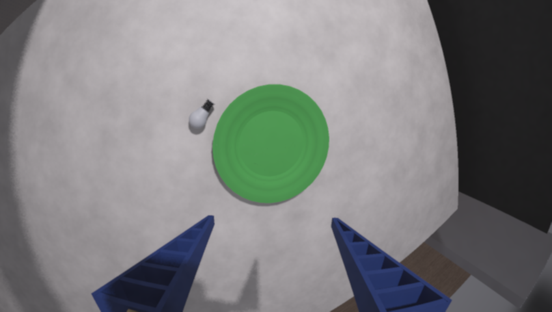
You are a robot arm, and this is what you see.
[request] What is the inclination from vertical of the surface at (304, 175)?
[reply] 71 degrees
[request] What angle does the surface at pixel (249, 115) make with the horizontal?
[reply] 25 degrees
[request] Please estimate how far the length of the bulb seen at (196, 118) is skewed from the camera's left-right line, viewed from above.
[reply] 50 degrees
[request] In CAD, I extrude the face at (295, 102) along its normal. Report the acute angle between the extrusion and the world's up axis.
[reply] 19 degrees
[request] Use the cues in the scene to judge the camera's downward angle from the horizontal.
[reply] 67 degrees
